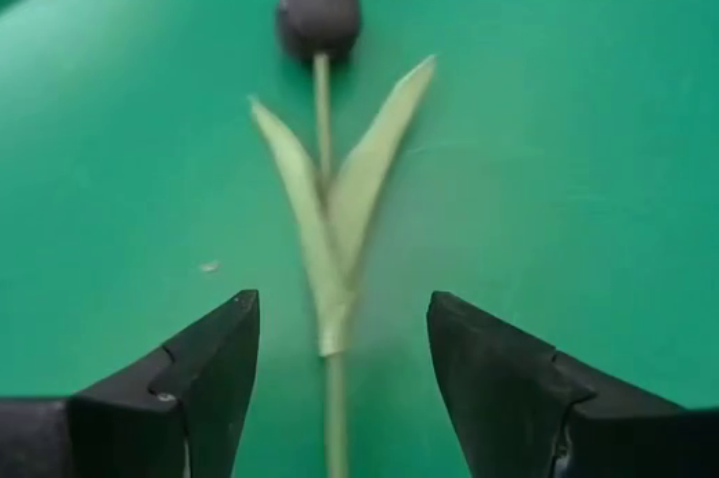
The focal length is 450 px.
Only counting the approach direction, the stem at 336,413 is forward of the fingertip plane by 0.016 metres.
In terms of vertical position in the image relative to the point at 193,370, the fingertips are further up.
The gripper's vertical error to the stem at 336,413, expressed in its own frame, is 0.045 metres down.
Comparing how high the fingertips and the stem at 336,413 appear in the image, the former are higher.
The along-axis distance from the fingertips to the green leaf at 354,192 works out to 0.053 metres.
